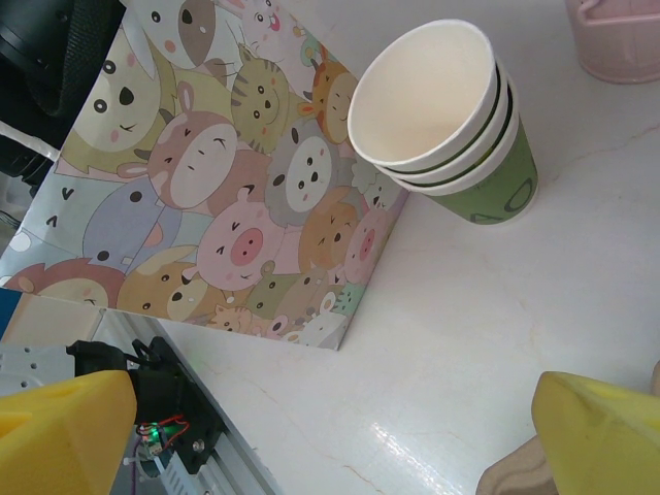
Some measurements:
Between point (252, 21) and point (60, 157), how far is it?
(A) 80 mm (B) 122 mm
(B) 122 mm
Estimate, in the real 3D scene, the distance from point (623, 154) to point (100, 327).
(A) 3695 mm (B) 2195 mm (C) 1303 mm (D) 774 mm
(D) 774 mm
Is point (539, 132) at a shallower depth than point (252, 21)?
(A) Yes (B) No
(B) No
Depth comparison between point (534, 52) and point (118, 178): which is farther?
(A) point (118, 178) (B) point (534, 52)
(B) point (534, 52)
